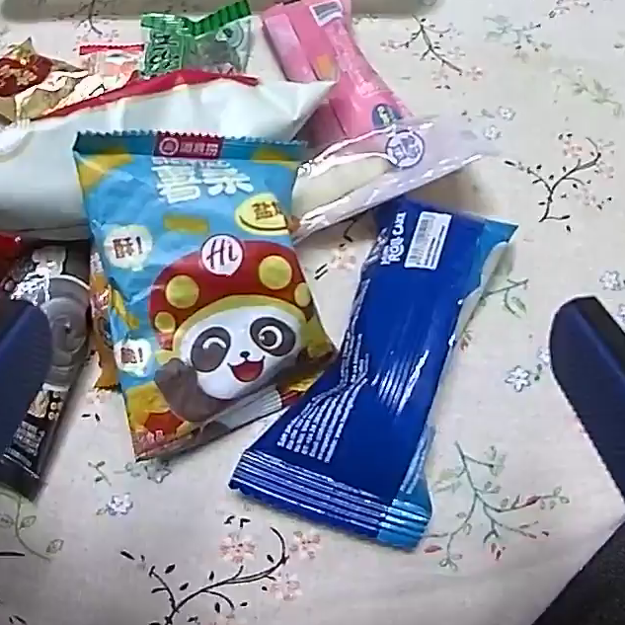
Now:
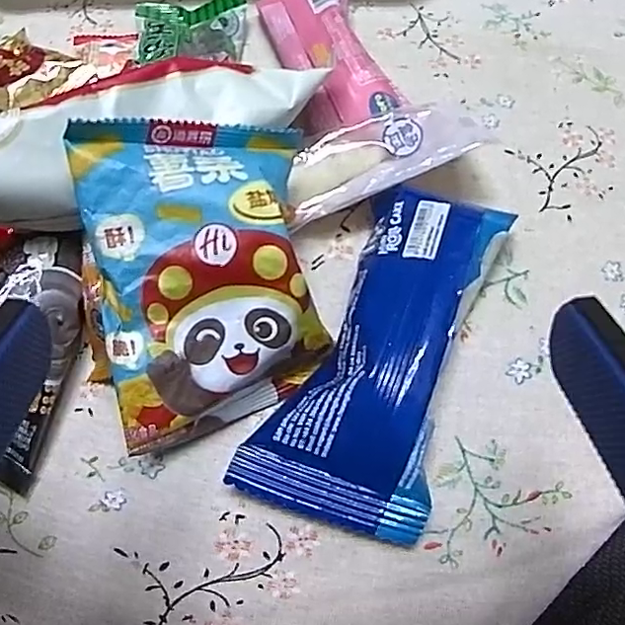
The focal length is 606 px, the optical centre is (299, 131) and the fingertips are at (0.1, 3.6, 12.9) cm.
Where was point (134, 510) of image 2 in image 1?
[141, 514]
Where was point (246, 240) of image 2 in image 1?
[252, 250]
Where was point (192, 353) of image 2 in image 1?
[198, 361]
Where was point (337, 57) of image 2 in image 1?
[340, 70]
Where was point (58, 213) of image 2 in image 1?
[67, 223]
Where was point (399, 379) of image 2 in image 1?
[401, 387]
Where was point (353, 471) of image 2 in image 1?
[356, 476]
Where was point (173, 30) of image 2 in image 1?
[178, 40]
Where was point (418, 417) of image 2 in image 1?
[419, 424]
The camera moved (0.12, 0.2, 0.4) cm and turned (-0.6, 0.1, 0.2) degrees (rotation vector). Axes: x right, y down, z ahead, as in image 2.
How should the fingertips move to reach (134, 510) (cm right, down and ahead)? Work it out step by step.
Match in image 1: (141, 514)
Lens distortion: too large to triangulate
Depth ≈ 15.4 cm
Right of the camera ≈ -5.0 cm
Down from the camera ≈ 11.6 cm
From the fingertips = (right, down, depth) − fingertips = (-5.0, 11.6, 15.4) − (0.1, 3.6, 12.9) = (-5.1, 8.0, 2.5) cm
Would the fingertips close on that exact spot? no
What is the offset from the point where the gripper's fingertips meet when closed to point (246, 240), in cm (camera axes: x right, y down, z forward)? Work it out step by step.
Match in image 1: (252, 250)
Lens distortion: small
Without the rotation = (252, 250) rotated by (0.6, -0.1, -0.2) degrees = (251, 244)
Parallax in x = 251 − 246 = 5 px, too small to triangulate
Depth ≈ 17.2 cm
Right of the camera = (x − centre x) × depth ÷ focal length = (246 − 299) × 17.2 ÷ 606 = -1.5 cm
Down from the camera = (y − centre y) × depth ÷ focal length = (240 − 131) × 17.2 ÷ 606 = 3.1 cm
From the fingertips = (right, down, depth) − fingertips = (-1.5, 3.1, 17.2) − (0.1, 3.6, 12.9) = (-1.6, -0.5, 4.3) cm
Would the fingertips close on that exact spot? no
